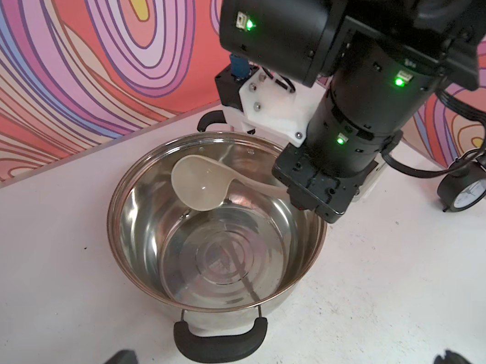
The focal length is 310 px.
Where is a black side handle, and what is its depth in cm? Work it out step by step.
Location: (226, 348)
Edges: (175, 344), (266, 333)
Apparent size = sqrt((266 - 175)^2 + (344 - 333)^2) = 92 px
Actual size ≈ 8.1 cm
Distance from the camera = focal length * actual size / apparent size = 310 * 8.1 / 92 = 27.3 cm
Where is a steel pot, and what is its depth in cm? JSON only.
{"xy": [220, 262], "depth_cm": 45.7}
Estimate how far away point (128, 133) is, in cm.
62.8
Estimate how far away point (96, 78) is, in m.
0.536
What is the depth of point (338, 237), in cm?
52.0
